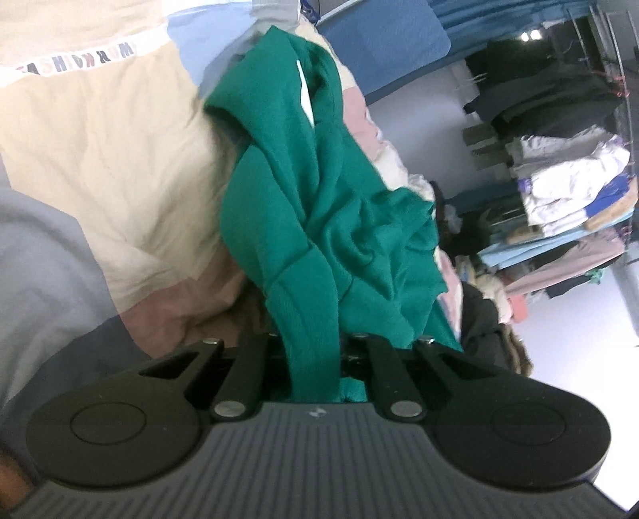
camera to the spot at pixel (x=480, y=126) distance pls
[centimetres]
184.9 centimetres

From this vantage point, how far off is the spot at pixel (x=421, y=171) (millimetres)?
2477 millimetres

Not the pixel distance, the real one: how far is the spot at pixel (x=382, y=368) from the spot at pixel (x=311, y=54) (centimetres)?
44.6 centimetres

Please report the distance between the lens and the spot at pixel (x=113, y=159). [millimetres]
196 millimetres

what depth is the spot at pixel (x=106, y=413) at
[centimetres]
5.0 centimetres

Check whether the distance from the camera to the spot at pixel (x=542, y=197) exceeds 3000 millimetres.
no

